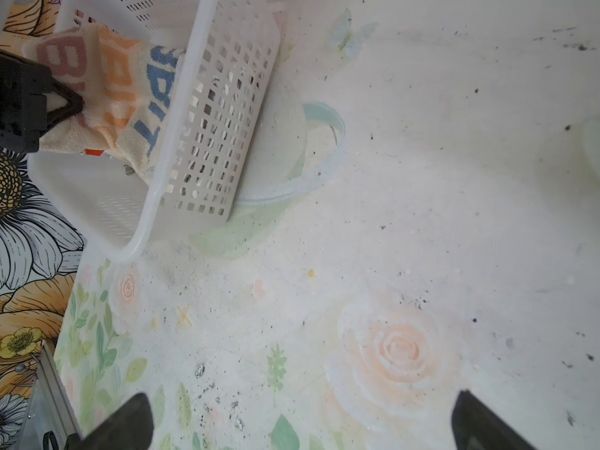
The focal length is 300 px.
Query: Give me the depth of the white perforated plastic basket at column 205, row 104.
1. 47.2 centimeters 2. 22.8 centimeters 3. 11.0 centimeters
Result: 2
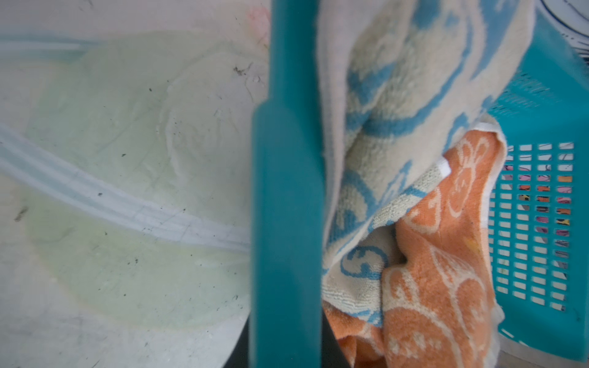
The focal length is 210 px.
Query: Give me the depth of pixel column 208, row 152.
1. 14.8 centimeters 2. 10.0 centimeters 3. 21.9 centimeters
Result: 1
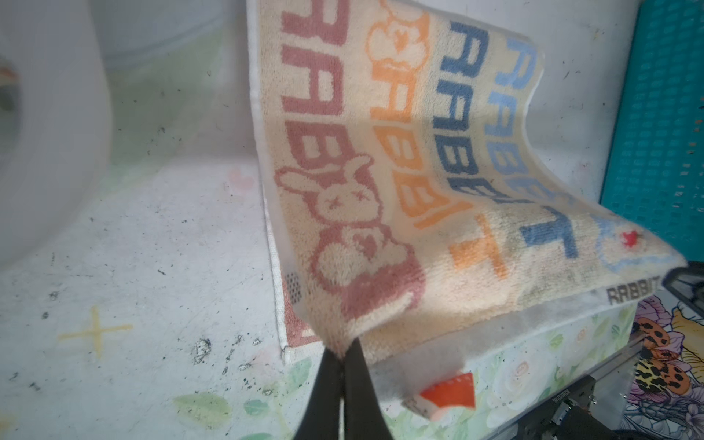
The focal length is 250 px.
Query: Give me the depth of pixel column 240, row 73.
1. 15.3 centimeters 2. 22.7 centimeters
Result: 1
